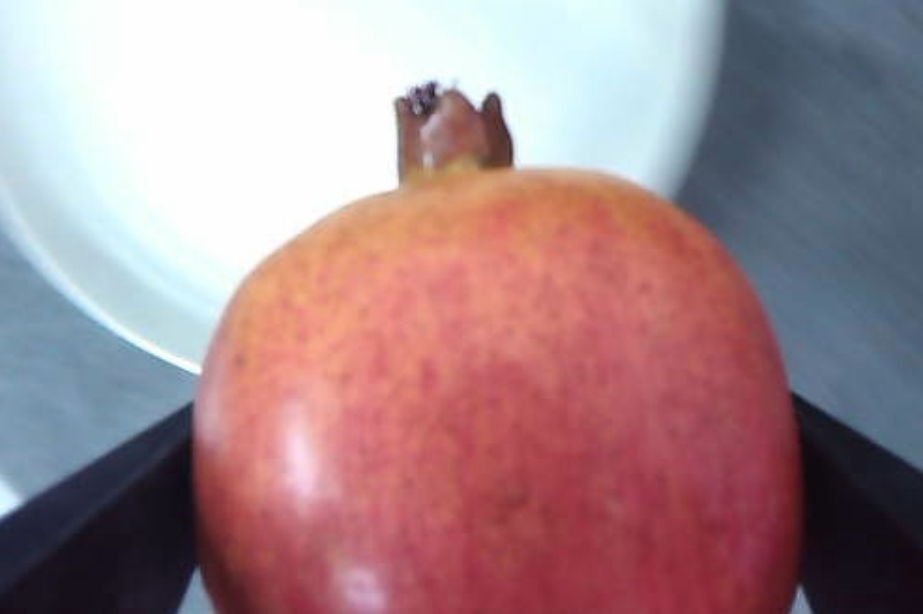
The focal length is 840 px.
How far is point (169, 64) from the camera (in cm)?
24.4
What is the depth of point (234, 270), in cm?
24.3
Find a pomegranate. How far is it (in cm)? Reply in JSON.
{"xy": [497, 433], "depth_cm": 8.1}
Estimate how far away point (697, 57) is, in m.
0.22
